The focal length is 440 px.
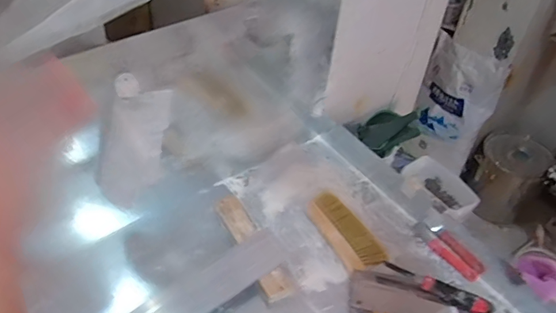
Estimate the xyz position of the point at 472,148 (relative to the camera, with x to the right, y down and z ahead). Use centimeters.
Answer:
(97.1, -4.1, 224.4)

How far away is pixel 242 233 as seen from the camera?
0.973 m

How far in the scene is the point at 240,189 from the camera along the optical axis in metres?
1.114

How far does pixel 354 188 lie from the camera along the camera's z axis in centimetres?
114.0

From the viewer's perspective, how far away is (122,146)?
787 mm

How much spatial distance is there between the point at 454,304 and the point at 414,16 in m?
0.818

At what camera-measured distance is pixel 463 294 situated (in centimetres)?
90.1

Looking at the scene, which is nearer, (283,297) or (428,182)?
(283,297)

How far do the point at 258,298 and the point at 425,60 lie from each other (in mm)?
953

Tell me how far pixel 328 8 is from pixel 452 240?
1.951 feet

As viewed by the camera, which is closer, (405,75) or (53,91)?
(53,91)

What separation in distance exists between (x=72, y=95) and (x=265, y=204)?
1.738 ft

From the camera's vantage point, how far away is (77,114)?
28.63 inches

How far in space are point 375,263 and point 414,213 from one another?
0.708 feet

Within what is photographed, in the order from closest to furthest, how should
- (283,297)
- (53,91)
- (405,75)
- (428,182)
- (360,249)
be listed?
1. (53,91)
2. (283,297)
3. (360,249)
4. (428,182)
5. (405,75)

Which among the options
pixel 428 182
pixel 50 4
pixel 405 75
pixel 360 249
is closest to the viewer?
pixel 50 4

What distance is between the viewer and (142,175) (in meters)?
0.823

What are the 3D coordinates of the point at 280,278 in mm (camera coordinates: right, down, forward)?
(4, 247, 879)

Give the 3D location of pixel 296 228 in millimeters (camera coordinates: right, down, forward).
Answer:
(43, 168, 1028)

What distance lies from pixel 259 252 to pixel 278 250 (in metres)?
0.041

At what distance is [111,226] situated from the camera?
41.03 inches

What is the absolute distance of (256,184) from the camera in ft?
3.686

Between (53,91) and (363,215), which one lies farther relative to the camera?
(363,215)
